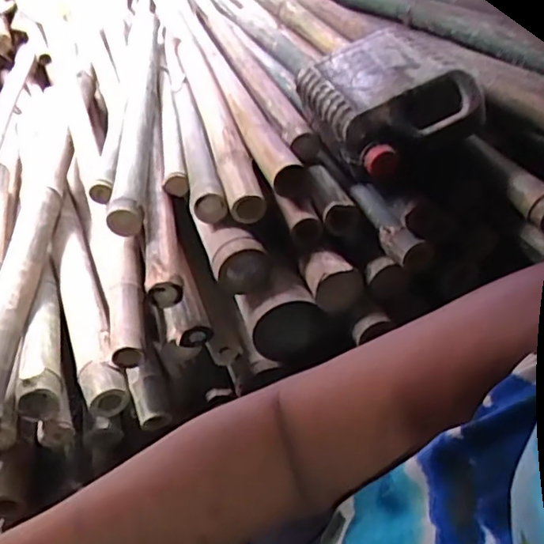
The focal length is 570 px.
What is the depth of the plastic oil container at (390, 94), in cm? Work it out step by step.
Edges: (312, 127), (466, 70)
True size: about 22.0 cm
Apparent size = sqrt((466 - 312)^2 + (127 - 70)^2) = 164 px
Depth = focal length * true size / apparent size = 570 * 22.0 / 164 = 76.5 cm
